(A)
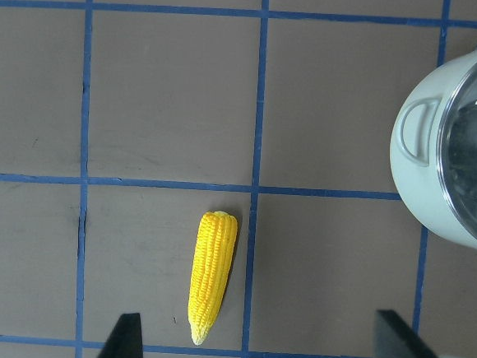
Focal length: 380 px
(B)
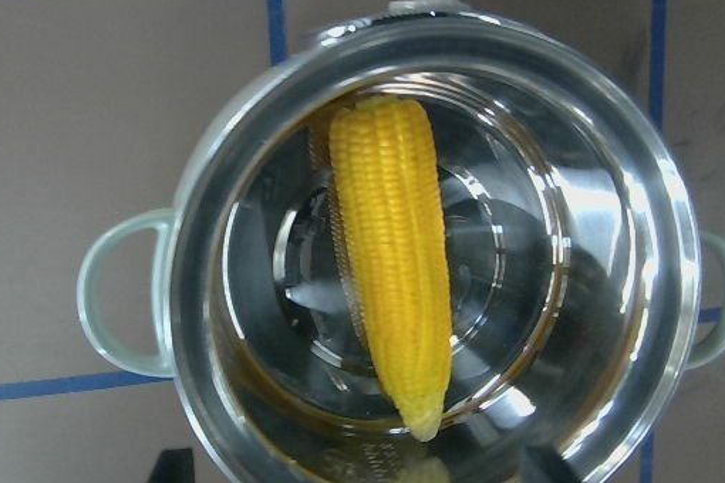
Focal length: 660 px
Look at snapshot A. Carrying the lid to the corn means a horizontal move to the left in the frame.
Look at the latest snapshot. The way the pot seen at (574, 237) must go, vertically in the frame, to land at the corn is up.
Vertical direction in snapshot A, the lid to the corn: down.
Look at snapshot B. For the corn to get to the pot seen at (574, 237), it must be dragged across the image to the right.
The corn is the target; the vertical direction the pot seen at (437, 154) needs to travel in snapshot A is down.
